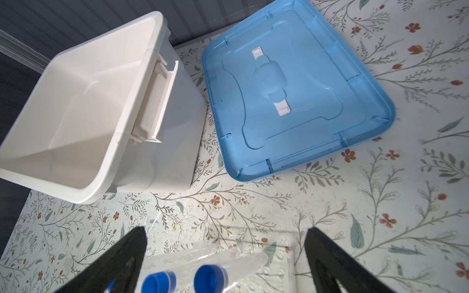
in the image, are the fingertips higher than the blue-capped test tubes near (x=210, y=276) Yes
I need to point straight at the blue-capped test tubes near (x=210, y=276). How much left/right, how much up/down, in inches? 0.3 inches left, 0.9 inches down
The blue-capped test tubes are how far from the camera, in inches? About 3.8 inches
